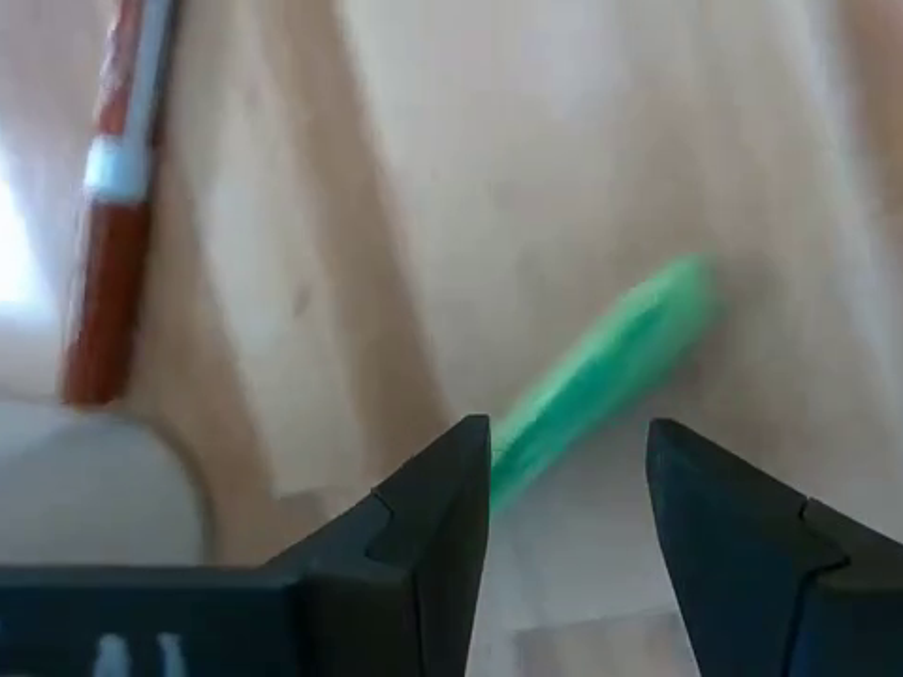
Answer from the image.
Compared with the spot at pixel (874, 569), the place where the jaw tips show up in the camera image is higher.
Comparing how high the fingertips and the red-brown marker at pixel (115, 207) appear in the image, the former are lower.
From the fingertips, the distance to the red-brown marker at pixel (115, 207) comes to 11.0 cm.
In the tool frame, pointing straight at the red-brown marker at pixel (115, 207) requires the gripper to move up.
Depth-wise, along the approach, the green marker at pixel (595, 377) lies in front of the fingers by 1.3 cm.
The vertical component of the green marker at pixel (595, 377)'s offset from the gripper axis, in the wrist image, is 0.9 cm up.
